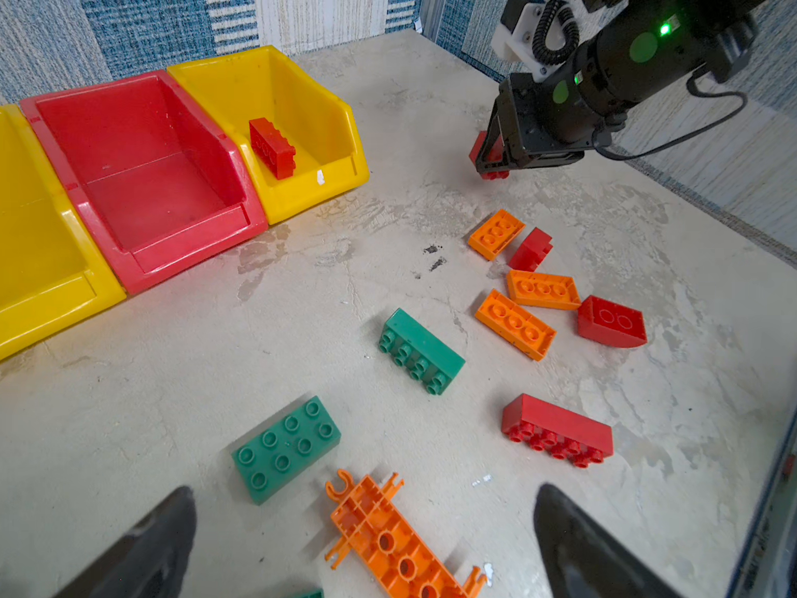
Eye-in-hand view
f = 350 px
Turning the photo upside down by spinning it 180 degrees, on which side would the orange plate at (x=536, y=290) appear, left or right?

left

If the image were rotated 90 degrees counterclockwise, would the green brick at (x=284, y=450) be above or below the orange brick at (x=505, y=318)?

below

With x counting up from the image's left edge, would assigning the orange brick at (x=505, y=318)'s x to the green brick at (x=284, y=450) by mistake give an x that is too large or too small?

too large

